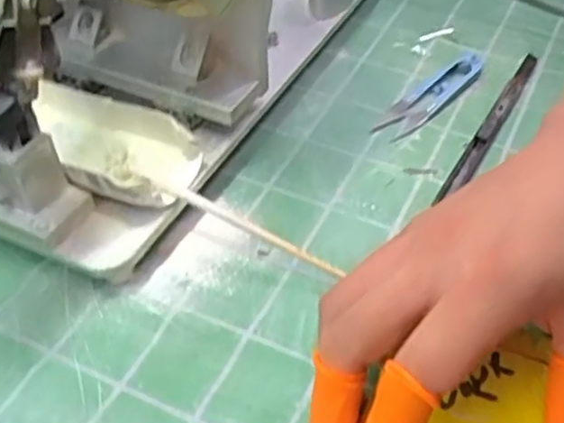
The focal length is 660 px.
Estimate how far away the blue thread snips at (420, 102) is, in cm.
43.8
